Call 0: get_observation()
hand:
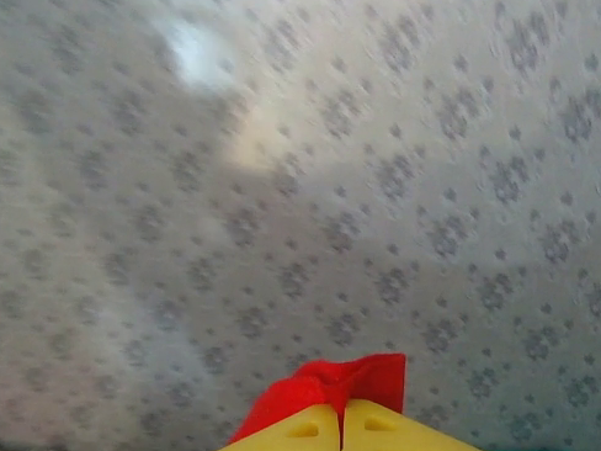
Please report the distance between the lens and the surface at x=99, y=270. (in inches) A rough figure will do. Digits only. 25
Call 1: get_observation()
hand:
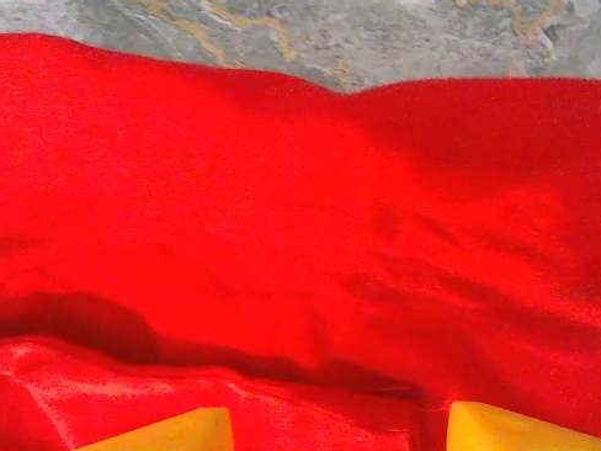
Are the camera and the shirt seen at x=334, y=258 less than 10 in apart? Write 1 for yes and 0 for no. 1
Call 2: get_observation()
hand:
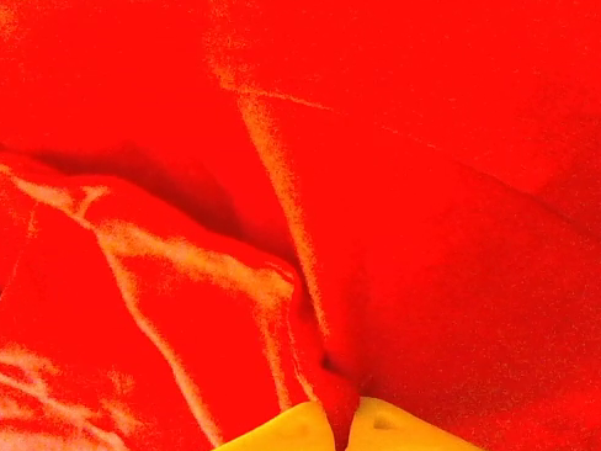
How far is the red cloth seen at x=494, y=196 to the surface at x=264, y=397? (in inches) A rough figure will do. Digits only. 3
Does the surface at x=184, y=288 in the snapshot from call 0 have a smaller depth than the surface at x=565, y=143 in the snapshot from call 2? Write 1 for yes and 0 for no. 0
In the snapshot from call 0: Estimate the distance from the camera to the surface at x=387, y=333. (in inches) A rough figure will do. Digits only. 22
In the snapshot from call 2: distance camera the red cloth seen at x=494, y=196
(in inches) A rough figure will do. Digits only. 4
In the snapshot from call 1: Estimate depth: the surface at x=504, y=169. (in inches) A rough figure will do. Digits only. 4
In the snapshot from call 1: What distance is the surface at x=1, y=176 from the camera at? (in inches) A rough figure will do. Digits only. 6
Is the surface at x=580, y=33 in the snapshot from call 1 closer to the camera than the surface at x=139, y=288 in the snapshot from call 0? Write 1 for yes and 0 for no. 1
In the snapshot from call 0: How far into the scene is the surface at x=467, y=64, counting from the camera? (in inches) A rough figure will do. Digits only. 17
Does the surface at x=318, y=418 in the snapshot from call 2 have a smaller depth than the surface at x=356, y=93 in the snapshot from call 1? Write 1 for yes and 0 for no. 1
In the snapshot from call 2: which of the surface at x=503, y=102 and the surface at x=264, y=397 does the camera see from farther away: surface at x=264, y=397
